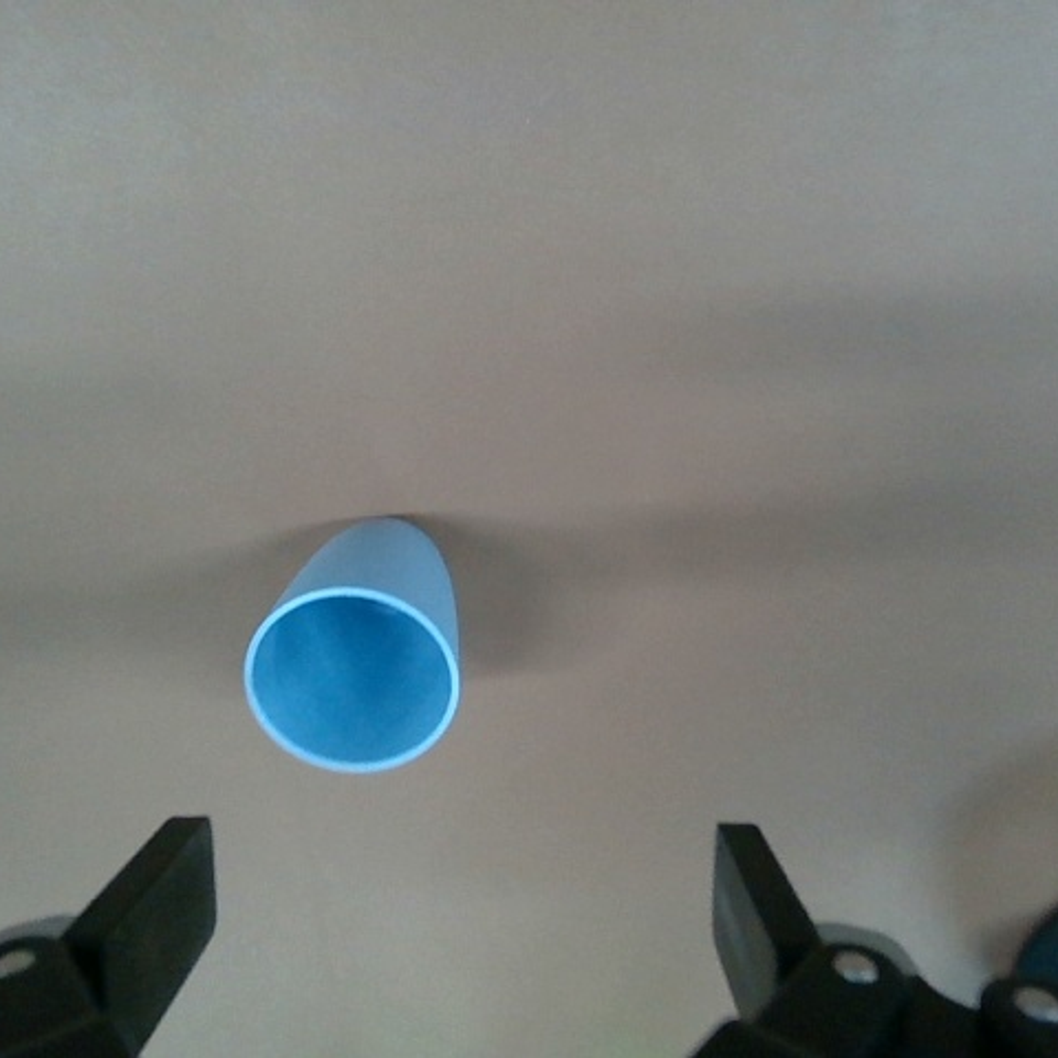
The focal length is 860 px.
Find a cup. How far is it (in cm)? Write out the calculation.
Pixel: (353, 655)
Edges: (344, 529), (357, 771)
Size in pixels = sqrt((357 - 344)^2 + (771 - 529)^2) = 242 px
Real size ≈ 10.2 cm
Distance from the camera = focal length * real size / size in pixels = 860 * 10.2 / 242 = 36.2 cm
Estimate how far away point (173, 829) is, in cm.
14.1
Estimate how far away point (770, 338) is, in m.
0.373
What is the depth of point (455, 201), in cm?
34.9
